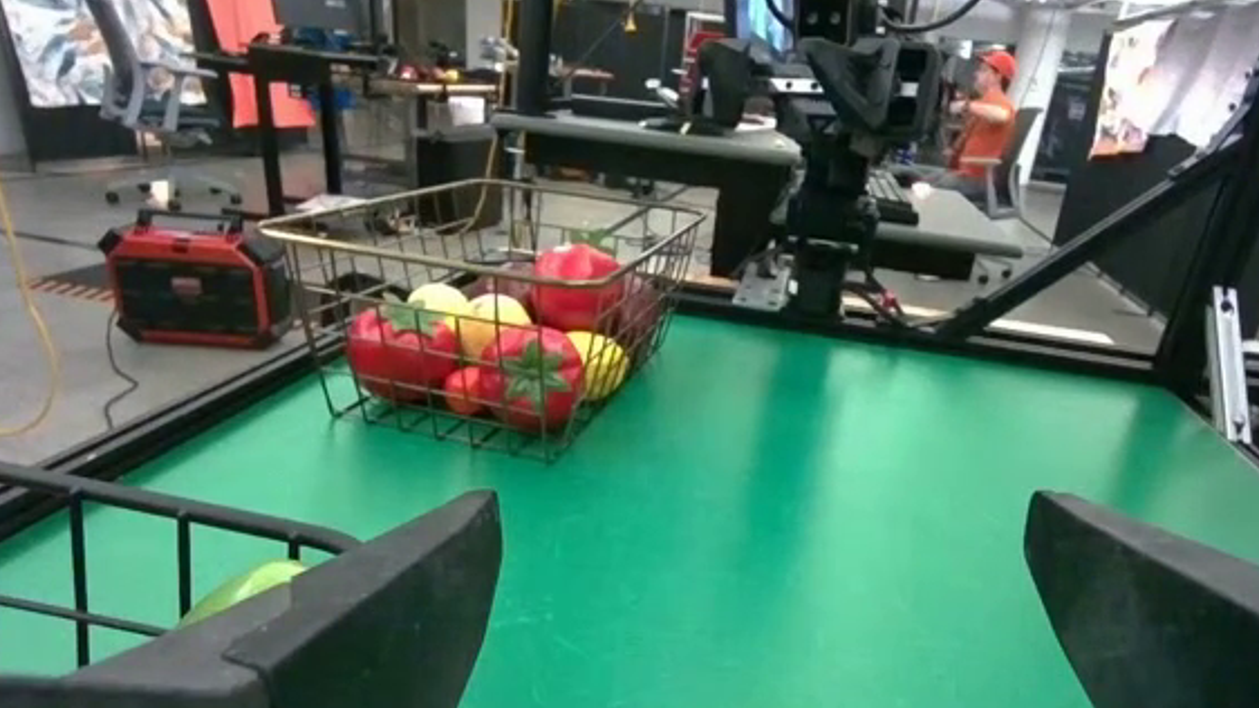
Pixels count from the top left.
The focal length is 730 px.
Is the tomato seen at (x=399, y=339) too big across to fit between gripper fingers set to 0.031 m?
yes
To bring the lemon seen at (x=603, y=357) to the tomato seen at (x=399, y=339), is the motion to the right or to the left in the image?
left
